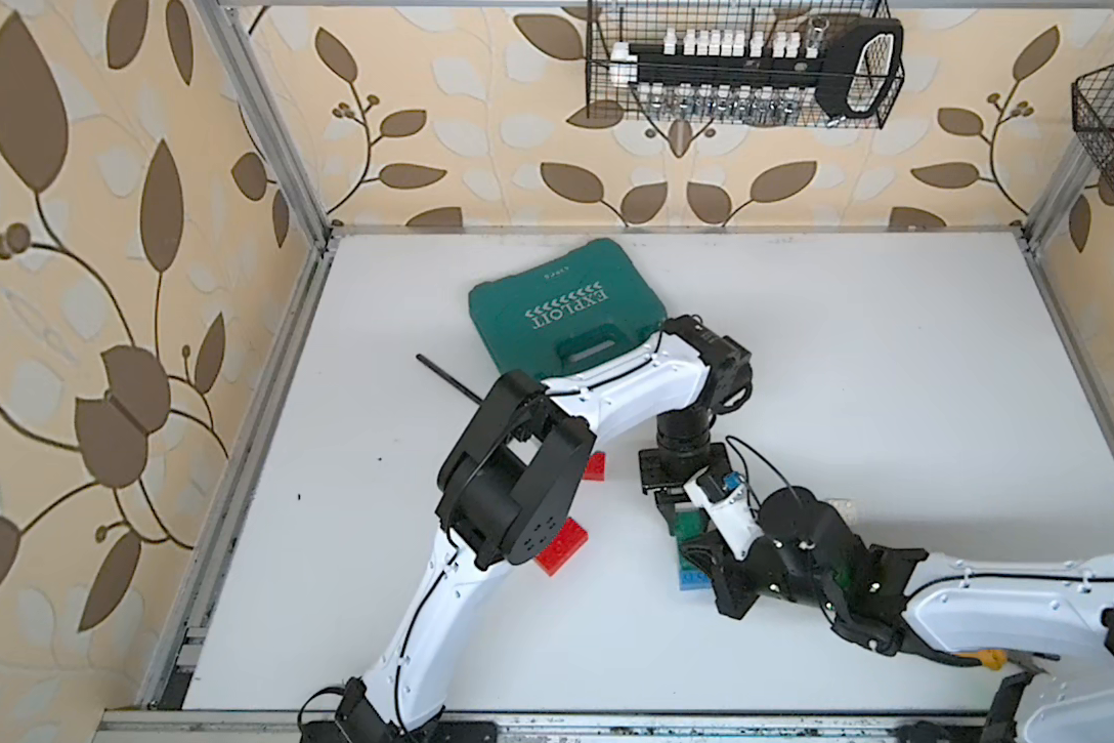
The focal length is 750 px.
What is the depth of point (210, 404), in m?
0.977
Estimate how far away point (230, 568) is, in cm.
90.4
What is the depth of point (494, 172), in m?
1.179
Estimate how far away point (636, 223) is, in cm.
126.6
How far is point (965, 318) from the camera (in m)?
1.122
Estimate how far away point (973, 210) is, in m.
1.231
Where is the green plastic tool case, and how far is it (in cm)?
(574, 311), 106.5 cm
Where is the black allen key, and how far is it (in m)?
(472, 395), 1.035 m
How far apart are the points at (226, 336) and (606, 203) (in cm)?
58.6
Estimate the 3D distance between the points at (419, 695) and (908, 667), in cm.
51.8
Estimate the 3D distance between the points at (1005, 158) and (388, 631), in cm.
105.9
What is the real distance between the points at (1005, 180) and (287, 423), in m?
1.130
